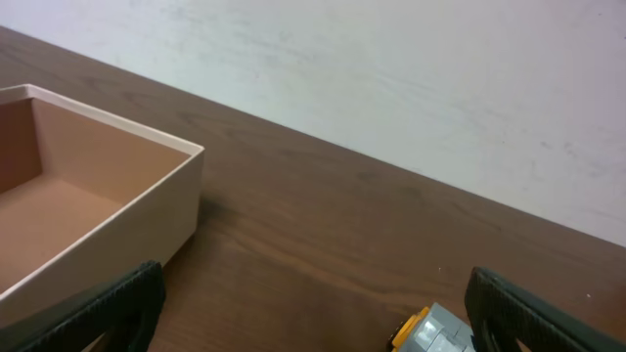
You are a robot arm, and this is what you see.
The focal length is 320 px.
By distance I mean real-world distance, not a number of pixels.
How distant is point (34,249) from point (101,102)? About 32.9 centimeters
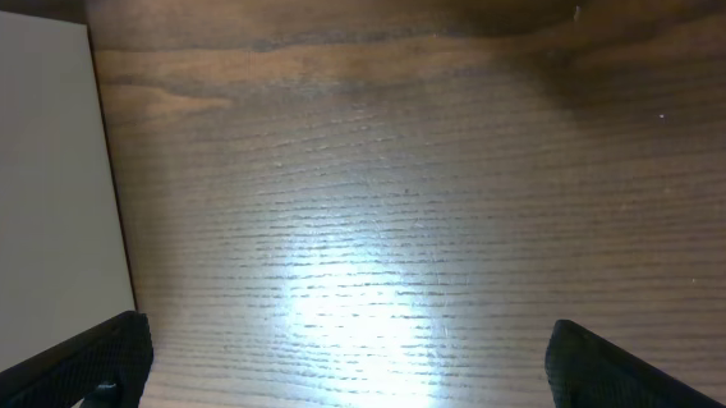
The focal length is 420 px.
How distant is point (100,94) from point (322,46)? About 11.1 centimeters
